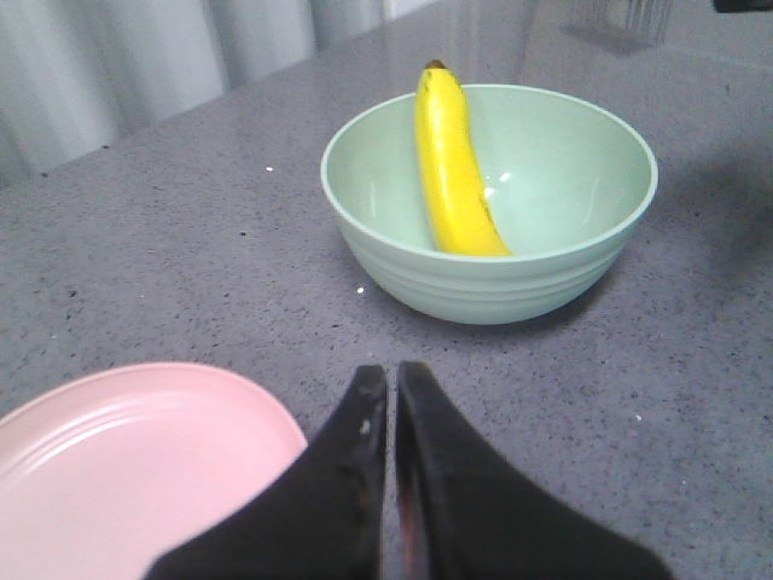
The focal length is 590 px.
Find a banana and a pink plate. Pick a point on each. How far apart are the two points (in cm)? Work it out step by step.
Banana: pixel (454, 186), depth ≈ 38.3 cm
Pink plate: pixel (133, 458), depth ≈ 31.2 cm
Offset across the image ≈ 23.1 cm
Depth offset = 38.3 − 31.2 = 7.1 cm
Total distance = √(offset across the image² + depth offset²) = √(23.1² + 7.1²) = 24.2 cm
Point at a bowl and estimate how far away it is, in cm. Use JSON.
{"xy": [570, 172], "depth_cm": 41.0}
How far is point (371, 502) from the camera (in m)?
0.067
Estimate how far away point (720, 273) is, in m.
0.406
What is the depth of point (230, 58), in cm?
66.7
